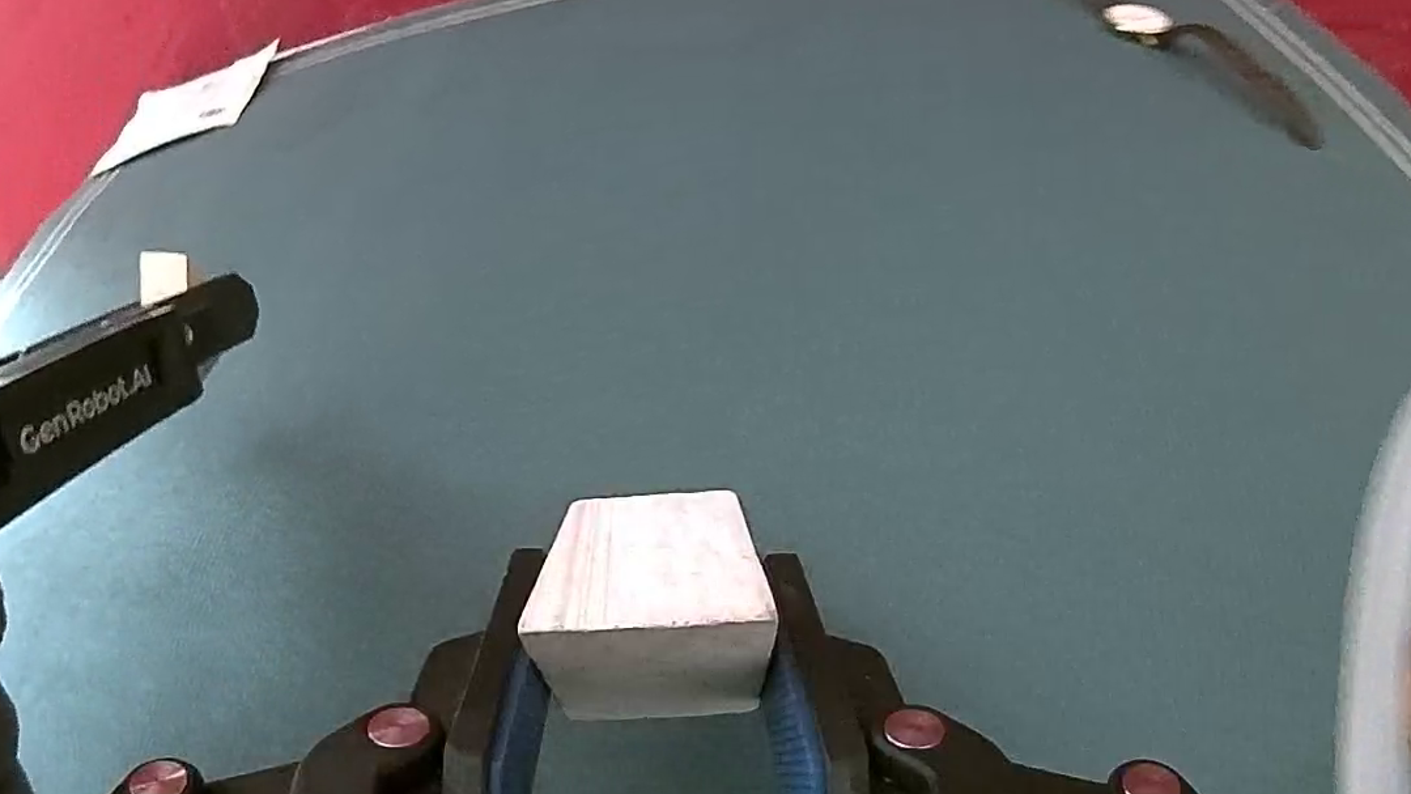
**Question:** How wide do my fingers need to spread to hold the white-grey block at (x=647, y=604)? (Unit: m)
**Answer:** 0.03 metres

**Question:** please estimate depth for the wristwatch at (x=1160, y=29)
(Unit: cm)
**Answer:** 28 centimetres

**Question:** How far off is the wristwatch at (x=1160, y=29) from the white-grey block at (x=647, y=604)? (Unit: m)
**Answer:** 0.34 metres

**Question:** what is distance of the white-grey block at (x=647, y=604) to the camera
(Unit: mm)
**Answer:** 98 millimetres

